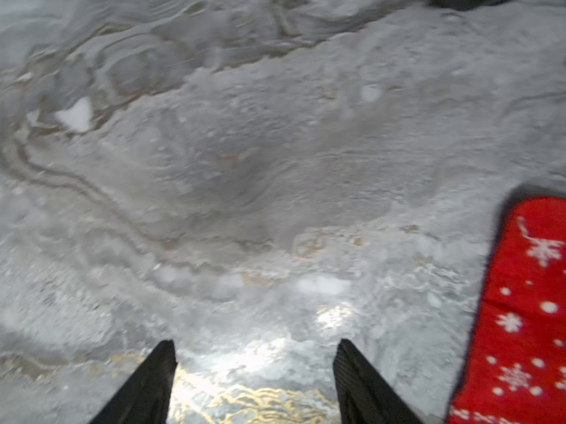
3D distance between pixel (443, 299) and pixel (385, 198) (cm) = 7.1
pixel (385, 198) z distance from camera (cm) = 16.4
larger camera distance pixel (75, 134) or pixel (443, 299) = pixel (443, 299)
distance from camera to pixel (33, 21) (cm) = 13.6
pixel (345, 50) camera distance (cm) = 15.8
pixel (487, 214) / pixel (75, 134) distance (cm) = 25.8
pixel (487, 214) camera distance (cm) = 17.3
